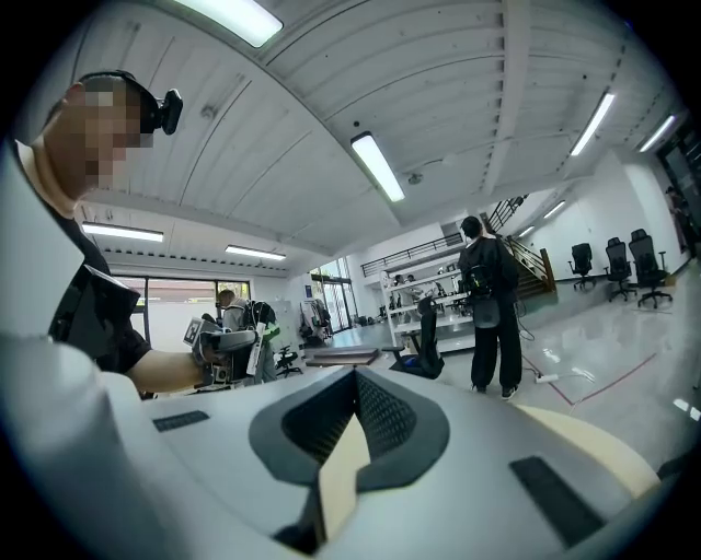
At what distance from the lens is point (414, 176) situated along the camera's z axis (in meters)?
1.70

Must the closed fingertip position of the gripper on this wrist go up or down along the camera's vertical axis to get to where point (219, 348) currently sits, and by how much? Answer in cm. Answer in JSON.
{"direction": "down", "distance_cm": 7.3}

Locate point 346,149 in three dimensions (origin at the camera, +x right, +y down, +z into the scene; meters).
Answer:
(-0.056, -1.344, 1.399)

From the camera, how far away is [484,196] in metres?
2.55

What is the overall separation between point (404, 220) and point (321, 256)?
89.90 inches

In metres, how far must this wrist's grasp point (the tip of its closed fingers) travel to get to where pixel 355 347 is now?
4.32

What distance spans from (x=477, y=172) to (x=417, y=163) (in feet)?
3.99

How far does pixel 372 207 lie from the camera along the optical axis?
276.8 centimetres

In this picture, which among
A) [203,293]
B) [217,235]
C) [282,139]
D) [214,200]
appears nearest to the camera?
[282,139]

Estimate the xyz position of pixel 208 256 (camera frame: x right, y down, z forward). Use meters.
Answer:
(-3.150, -0.578, 2.942)

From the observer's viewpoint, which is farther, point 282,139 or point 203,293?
point 203,293

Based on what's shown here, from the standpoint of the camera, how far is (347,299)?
18.510ft

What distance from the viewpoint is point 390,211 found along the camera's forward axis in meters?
2.67

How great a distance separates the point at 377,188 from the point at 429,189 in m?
1.15

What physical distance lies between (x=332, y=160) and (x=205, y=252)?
313.1cm

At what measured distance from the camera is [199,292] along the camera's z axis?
10.218 feet

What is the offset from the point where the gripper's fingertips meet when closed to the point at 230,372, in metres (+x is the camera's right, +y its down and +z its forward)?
(-0.243, 0.132, 0.164)

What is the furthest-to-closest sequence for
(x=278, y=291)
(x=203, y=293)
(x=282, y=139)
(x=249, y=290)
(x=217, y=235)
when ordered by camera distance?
(x=278, y=291) > (x=249, y=290) > (x=203, y=293) > (x=217, y=235) > (x=282, y=139)

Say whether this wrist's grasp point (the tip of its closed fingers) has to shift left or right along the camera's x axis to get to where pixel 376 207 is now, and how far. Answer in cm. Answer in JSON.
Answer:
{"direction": "right", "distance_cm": 43.5}

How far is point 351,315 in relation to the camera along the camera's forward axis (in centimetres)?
559.2

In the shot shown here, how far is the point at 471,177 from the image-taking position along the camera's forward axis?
7.225ft

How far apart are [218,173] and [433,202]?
348.7 cm

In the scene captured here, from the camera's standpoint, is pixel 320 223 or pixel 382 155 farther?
pixel 320 223

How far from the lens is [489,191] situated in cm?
239.2

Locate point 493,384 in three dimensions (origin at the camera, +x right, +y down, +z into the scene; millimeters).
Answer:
(1597, 1155, 1352)

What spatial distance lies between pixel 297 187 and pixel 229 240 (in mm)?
1809
